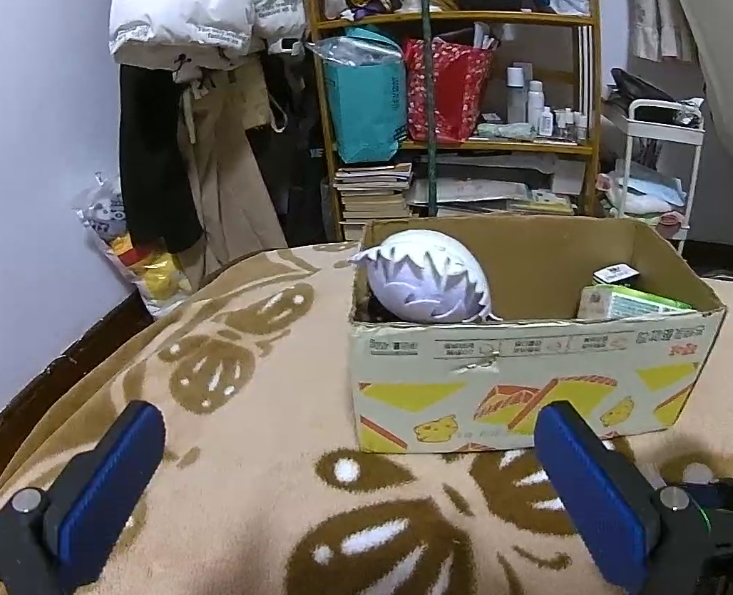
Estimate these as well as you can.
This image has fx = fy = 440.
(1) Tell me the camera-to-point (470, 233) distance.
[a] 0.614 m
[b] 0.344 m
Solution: [b]
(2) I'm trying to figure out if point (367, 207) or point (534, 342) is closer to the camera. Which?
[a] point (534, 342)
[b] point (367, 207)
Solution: [a]
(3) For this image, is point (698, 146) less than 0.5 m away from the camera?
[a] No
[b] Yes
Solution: [a]
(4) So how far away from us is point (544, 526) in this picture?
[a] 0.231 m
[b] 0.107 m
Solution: [a]
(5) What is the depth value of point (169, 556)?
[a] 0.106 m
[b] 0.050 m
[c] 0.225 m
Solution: [c]
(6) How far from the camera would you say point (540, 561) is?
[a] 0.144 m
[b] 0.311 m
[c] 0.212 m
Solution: [c]
